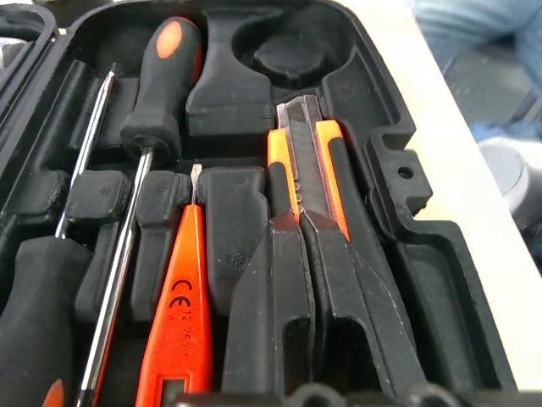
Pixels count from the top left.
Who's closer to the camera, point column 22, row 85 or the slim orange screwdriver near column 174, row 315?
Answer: the slim orange screwdriver near column 174, row 315
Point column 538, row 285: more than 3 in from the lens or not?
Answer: yes
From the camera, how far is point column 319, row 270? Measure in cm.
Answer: 6.6 cm
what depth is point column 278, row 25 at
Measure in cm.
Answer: 17.2 cm
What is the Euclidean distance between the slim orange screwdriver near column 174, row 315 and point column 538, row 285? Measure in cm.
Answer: 12.6 cm
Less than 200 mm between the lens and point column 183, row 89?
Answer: yes
